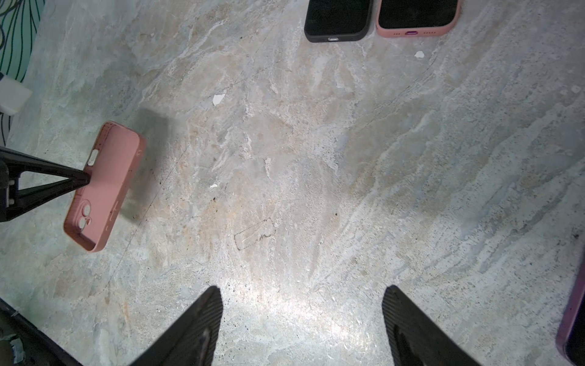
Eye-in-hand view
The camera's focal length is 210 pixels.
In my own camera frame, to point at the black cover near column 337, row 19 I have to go up.
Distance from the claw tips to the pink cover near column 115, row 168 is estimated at 0.303m.
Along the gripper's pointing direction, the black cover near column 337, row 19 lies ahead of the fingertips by 0.223m.
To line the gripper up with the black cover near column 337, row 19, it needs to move 0.044m right.
